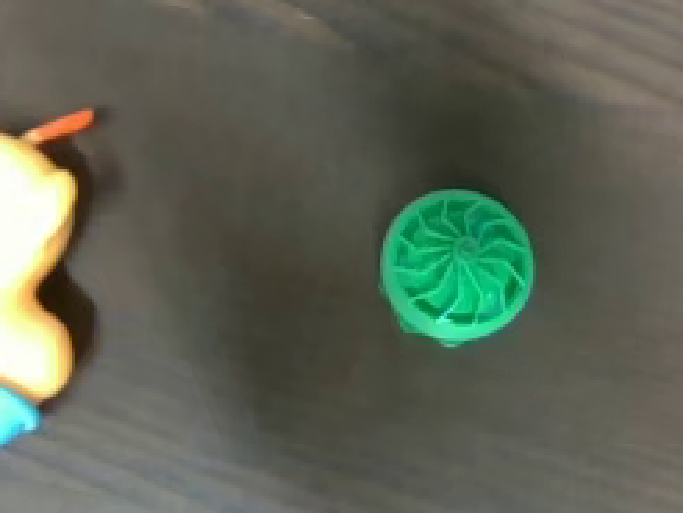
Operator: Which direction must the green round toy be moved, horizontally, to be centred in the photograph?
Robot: left
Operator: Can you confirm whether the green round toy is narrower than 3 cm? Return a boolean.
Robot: false
